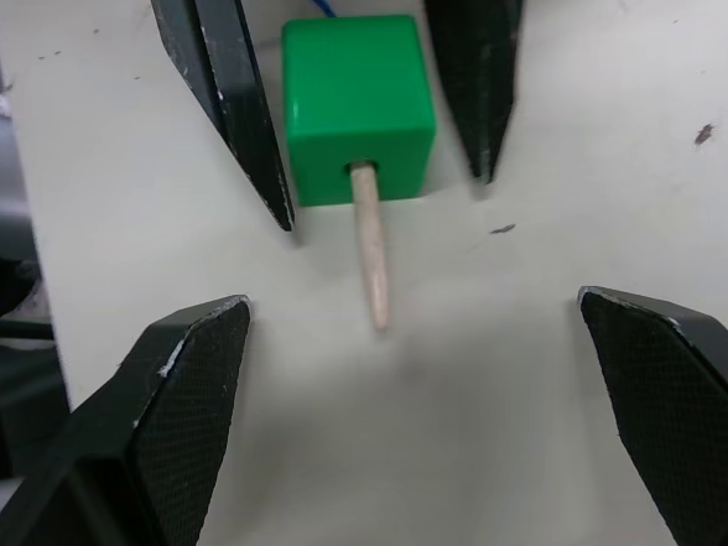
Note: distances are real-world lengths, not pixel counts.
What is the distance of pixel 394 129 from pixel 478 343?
47mm

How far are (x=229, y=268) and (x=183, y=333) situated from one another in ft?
0.118

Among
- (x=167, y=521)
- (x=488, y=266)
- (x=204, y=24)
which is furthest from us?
(x=488, y=266)

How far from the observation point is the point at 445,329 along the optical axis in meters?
0.102

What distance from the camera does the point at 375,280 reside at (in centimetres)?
10.2

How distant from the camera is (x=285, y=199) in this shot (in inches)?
3.88

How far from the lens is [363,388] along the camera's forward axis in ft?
0.323

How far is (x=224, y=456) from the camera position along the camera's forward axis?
0.094 meters

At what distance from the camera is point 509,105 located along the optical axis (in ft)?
0.329

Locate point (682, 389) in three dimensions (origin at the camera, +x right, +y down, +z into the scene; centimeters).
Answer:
(4.6, 1.7, 6.8)

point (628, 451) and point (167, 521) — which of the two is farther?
point (628, 451)

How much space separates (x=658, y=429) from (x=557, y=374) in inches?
0.98

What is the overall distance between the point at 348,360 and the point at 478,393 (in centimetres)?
2.7

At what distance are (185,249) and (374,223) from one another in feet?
0.140

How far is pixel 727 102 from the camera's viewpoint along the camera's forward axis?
0.410 ft

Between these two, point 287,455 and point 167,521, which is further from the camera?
point 287,455

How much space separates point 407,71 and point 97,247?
78mm

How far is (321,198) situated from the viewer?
11.2cm

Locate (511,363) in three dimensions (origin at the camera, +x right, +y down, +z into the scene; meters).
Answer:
(0.031, 0.019, 0.100)

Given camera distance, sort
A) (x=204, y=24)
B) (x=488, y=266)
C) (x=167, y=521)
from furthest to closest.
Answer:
(x=488, y=266), (x=204, y=24), (x=167, y=521)

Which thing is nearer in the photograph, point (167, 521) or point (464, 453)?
point (167, 521)

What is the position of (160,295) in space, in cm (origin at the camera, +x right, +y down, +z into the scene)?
(-4.4, 0.5, 10.4)

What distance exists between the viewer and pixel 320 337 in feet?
0.334
